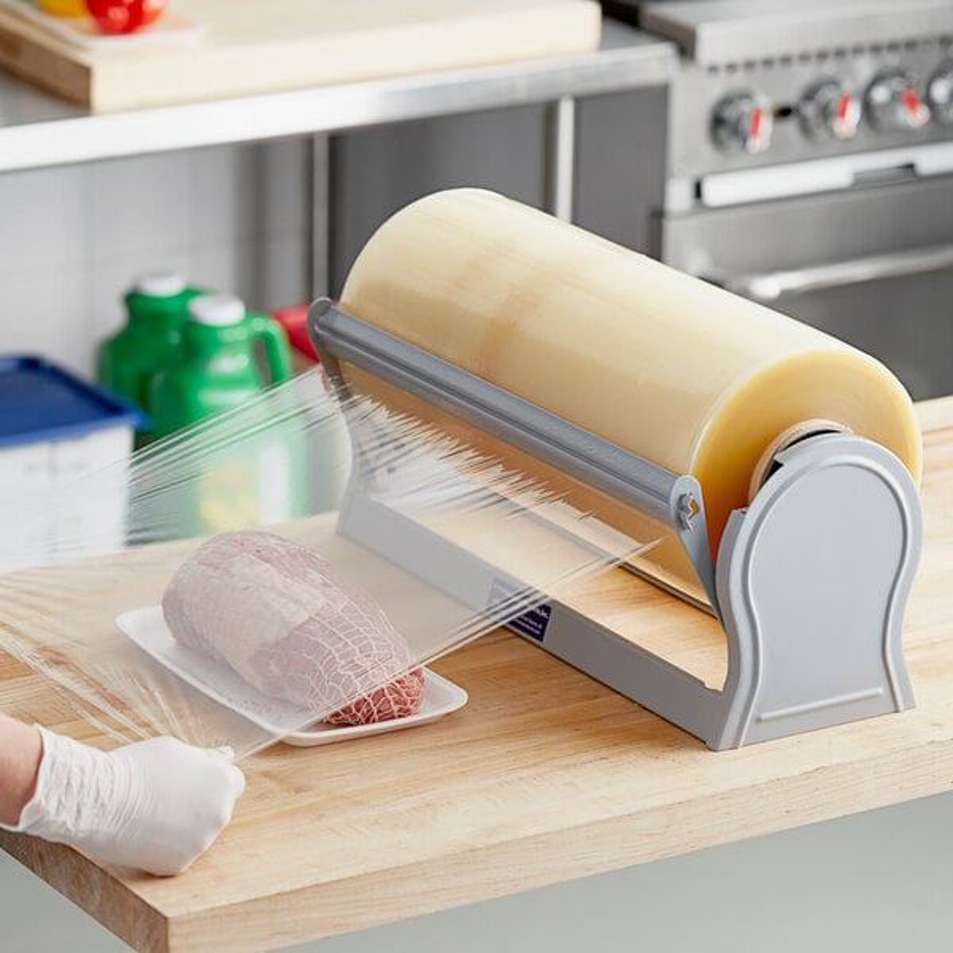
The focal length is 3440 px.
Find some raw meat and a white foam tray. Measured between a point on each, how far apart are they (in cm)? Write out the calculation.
Raw meat: at (293, 629), depth ~ 224.6 cm
White foam tray: at (262, 704), depth ~ 224.4 cm
Difference across the image ~ 5.2 cm
Depth difference = 224.6 - 224.4 = 0.2 cm
Total distance = sqrt(difference across the image**2 + depth difference**2) = sqrt(5.2**2 + 0.2**2) = 5.2 cm
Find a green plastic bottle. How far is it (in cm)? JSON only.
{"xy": [219, 389], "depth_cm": 402.3}
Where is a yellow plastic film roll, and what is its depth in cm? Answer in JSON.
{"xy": [618, 342], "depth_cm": 231.9}
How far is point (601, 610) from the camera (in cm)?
245.4
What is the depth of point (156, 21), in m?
3.72
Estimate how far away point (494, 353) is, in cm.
240.1
